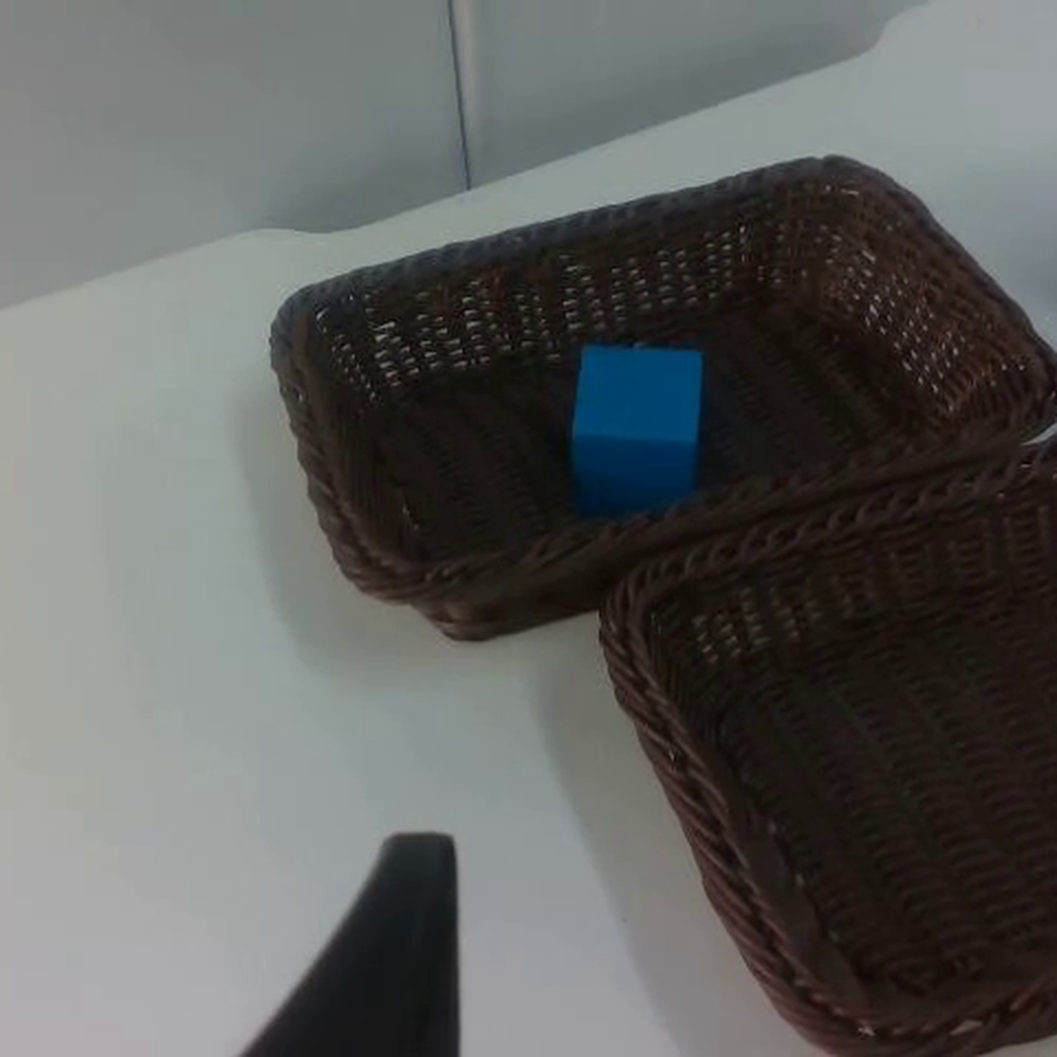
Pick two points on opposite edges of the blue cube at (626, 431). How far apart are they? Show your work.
Real size ≈ 4.8 cm
Endpoints: (573, 428), (696, 435)
Size in pixels = √((696 - 573)² + (435 - 428)²) = 123 px
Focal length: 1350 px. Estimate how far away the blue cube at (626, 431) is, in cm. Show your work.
Distance = focal length · real size / size in pixels = 1350 · 4.8 / 123 = 52.7 cm
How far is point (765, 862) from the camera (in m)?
0.423
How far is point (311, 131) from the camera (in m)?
0.726
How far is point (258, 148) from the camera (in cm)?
71.9
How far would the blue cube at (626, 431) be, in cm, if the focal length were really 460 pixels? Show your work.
Distance = focal length · real size / size in pixels = 460 · 4.8 / 123 = 18.0 cm
